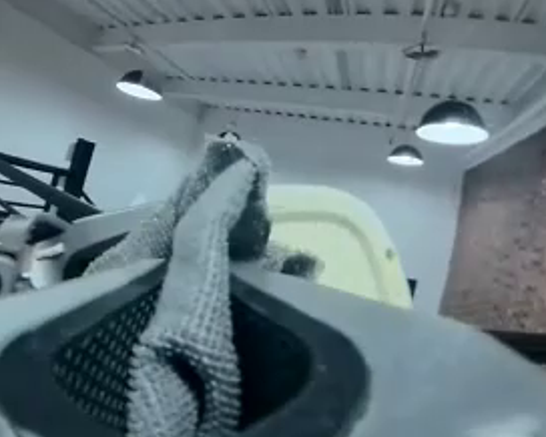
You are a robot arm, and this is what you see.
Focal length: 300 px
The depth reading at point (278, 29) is 2.60 m.
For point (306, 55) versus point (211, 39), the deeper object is point (306, 55).
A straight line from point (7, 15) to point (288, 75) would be 3.97 m long.
